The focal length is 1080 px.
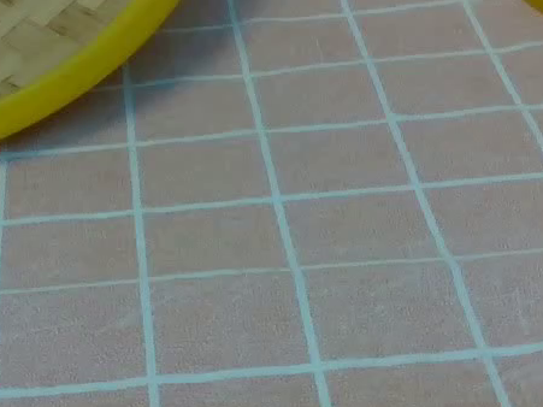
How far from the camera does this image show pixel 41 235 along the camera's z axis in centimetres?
35.7

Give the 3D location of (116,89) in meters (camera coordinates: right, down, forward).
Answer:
(-0.061, -0.045, 0.425)

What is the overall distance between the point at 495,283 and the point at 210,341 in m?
0.090

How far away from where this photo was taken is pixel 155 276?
34.2cm

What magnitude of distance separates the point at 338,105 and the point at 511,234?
0.090 m

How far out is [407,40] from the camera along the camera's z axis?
1.486 feet

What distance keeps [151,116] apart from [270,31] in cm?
7.5

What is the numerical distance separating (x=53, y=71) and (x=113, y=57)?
0.074 feet

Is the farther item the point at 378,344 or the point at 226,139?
the point at 226,139

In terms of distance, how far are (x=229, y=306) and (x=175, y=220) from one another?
0.045m

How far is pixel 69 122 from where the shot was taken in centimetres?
40.8

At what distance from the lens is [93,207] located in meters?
0.369

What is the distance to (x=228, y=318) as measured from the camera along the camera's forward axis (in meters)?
0.328

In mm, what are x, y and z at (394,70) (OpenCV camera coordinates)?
(47, -51, 436)

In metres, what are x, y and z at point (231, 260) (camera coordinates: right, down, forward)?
(-0.013, 0.018, 0.348)

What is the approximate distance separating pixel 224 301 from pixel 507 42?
18.4cm

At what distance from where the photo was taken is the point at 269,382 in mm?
309

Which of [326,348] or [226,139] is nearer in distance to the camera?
[326,348]

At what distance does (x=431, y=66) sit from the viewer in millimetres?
437

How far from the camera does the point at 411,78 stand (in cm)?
43.1
